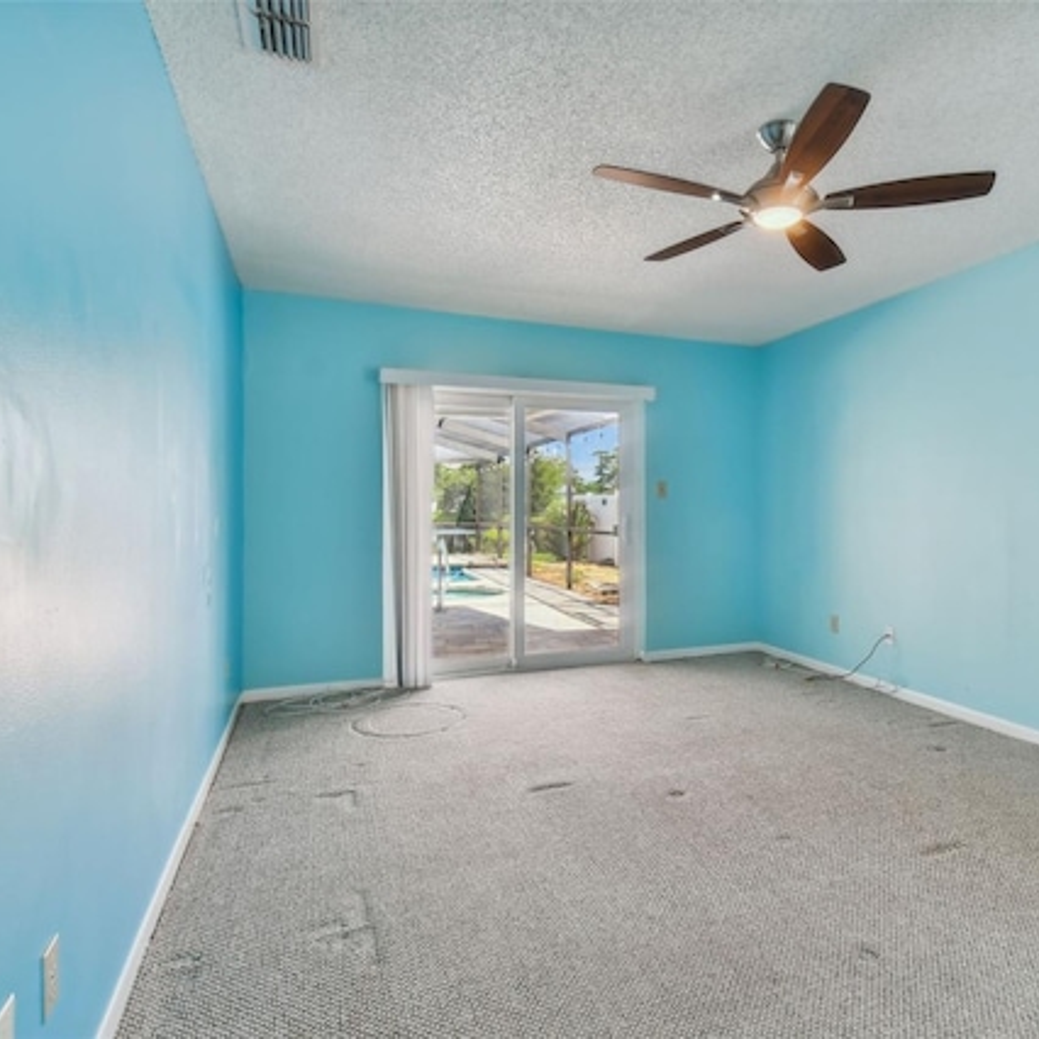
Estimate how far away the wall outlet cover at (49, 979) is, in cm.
123.7
